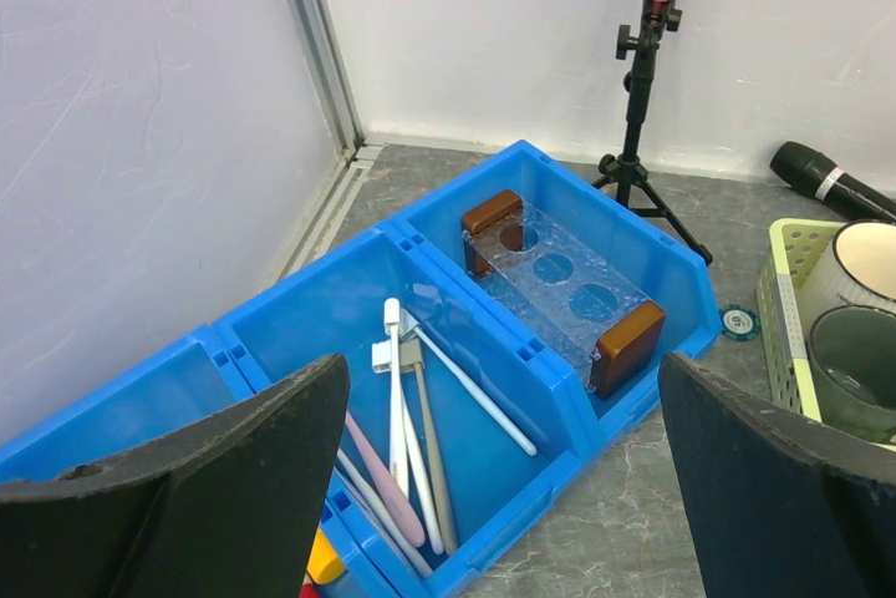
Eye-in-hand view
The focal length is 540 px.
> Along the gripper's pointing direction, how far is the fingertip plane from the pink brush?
around 5.2 centimetres
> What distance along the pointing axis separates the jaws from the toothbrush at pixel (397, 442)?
around 10.1 centimetres
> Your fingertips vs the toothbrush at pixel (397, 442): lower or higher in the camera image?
higher
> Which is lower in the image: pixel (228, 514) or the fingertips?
pixel (228, 514)
